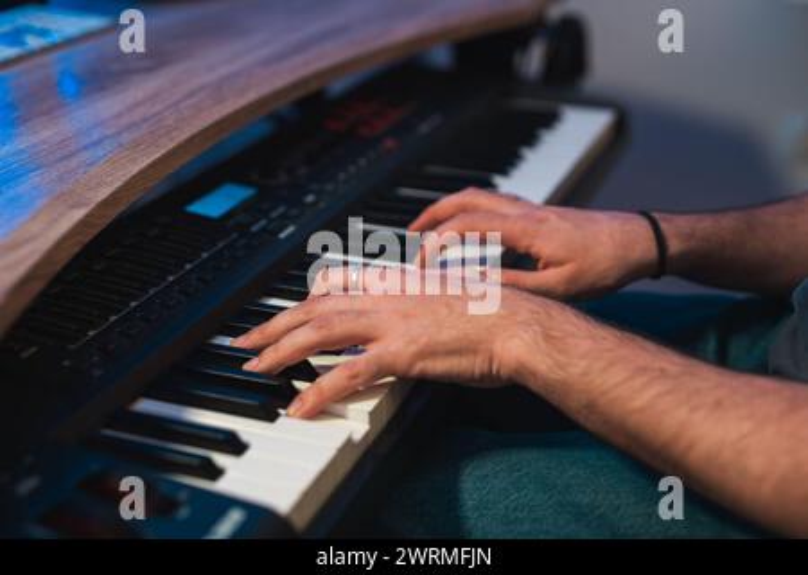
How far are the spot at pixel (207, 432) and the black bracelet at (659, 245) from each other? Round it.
41 centimeters
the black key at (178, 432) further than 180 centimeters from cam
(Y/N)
N
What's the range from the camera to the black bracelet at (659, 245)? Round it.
108 centimeters
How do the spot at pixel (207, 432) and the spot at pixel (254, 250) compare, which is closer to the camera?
the spot at pixel (207, 432)
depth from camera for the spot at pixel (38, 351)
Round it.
87 centimeters
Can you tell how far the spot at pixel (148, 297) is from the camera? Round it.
93 centimeters
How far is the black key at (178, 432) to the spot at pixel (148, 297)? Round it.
12 centimeters
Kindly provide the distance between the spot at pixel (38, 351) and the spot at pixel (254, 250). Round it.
19 centimeters
